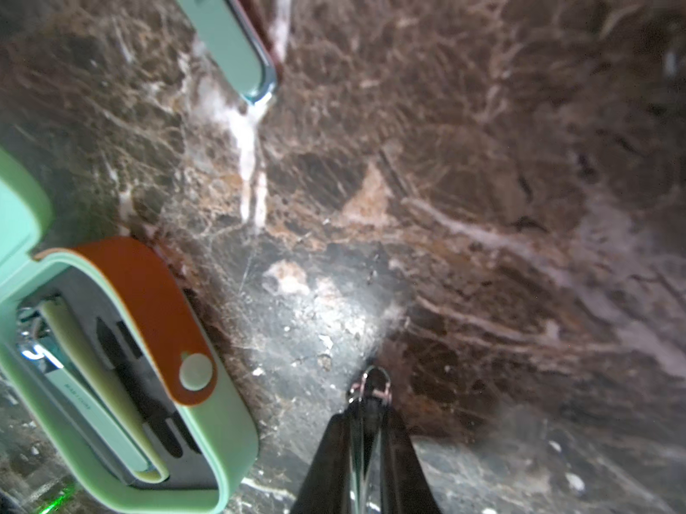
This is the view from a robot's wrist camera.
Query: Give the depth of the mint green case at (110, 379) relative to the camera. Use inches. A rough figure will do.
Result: 5 inches
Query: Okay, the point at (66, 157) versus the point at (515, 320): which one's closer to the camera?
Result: the point at (515, 320)
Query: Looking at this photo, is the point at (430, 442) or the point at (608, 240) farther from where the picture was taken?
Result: the point at (430, 442)
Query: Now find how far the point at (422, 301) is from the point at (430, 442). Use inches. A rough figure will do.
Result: 2 inches
